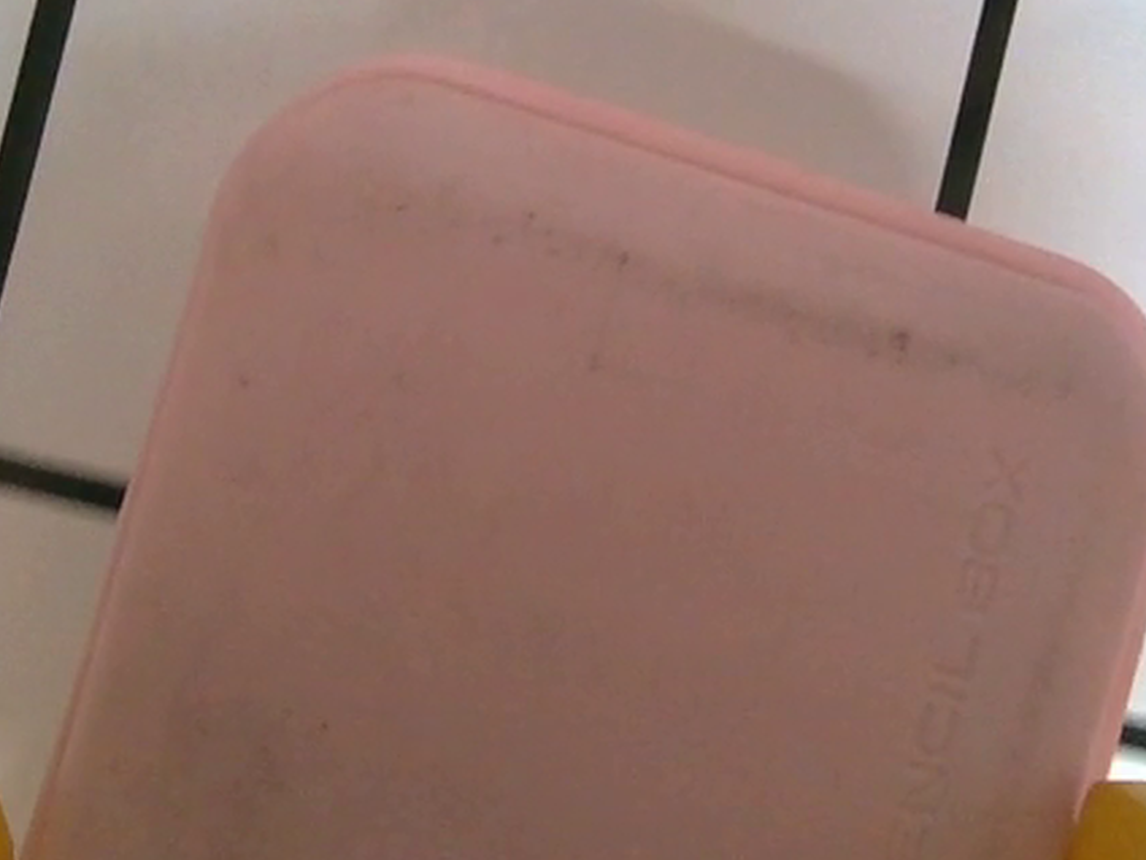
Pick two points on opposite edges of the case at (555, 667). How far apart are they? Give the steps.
True size ≈ 8.7 cm
Edges: (117, 545), (1077, 813)
Size in pixels = √((1077 − 117)² + (813 − 545)²) = 997 px
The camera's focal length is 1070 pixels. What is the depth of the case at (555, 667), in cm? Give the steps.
Distance = focal length × true size ÷ size in pixels = 1070 × 8.7 ÷ 997 = 9.3 cm
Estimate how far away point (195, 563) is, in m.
0.087
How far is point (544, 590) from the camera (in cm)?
8.9
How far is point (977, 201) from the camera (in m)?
0.120
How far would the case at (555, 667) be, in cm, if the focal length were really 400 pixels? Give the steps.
Distance = focal length × true size ÷ size in pixels = 400 × 8.7 ÷ 997 = 3.5 cm
